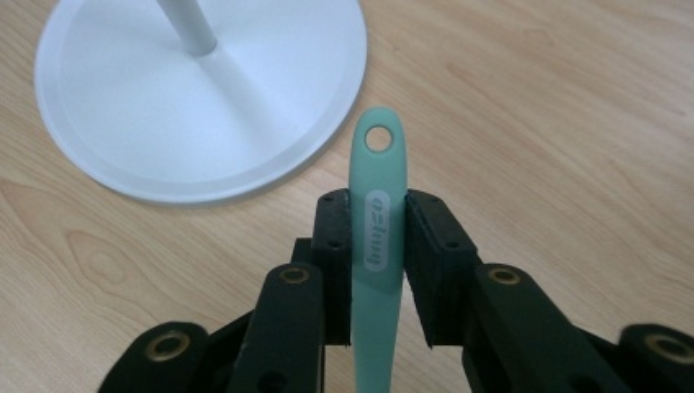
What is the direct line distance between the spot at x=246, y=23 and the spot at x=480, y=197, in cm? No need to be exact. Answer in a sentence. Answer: The spot at x=246, y=23 and the spot at x=480, y=197 are 18 centimeters apart.
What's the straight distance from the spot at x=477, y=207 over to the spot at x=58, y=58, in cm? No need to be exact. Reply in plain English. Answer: Straight-line distance, the spot at x=477, y=207 to the spot at x=58, y=58: 28 centimeters.
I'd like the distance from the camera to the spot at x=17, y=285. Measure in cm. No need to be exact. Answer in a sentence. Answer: In this image, the depth of the spot at x=17, y=285 is roughly 20 centimeters.
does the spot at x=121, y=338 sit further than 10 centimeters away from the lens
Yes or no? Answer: yes
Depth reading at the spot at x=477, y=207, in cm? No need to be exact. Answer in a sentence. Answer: In this image, the depth of the spot at x=477, y=207 is roughly 21 centimeters.
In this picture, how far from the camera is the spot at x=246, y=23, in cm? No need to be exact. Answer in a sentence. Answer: Relative to the camera, the spot at x=246, y=23 sits at a depth of 23 centimeters.
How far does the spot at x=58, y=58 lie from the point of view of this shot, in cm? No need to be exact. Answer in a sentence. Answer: Along the camera's viewing axis, the spot at x=58, y=58 is 22 centimeters out.
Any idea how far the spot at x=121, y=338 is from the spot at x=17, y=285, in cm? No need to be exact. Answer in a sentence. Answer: A string stretched from the spot at x=121, y=338 to the spot at x=17, y=285 would measure 7 centimeters.
